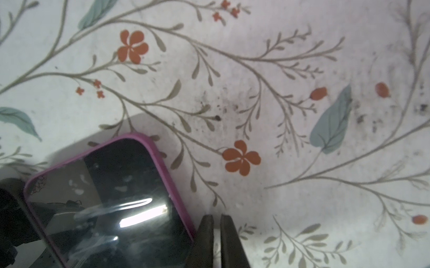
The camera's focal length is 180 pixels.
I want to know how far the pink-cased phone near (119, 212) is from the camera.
Approximately 9.2 cm.

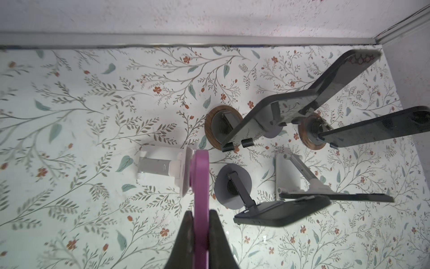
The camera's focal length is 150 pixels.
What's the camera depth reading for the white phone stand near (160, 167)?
Approximately 22.7 cm.

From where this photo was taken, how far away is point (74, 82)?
Approximately 26.5 cm.

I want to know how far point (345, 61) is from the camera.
Approximately 18.7 cm.

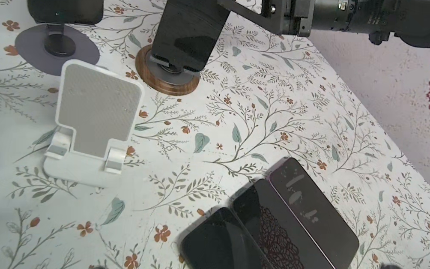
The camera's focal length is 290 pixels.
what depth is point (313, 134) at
Approximately 49.0 cm.

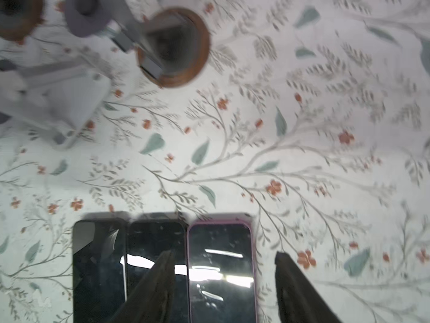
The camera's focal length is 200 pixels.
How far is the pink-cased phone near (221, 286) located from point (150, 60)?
Approximately 23.4 cm.

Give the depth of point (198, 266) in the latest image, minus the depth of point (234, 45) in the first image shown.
14.6 cm.

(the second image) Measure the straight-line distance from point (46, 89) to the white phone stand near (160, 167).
Approximately 23.2 cm.

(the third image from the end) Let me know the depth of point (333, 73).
Approximately 20.1 cm.

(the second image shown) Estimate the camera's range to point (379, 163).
Approximately 44.5 cm.

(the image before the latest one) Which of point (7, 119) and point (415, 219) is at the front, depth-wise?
Point (7, 119).

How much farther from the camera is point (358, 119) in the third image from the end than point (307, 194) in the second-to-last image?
6.0 cm.

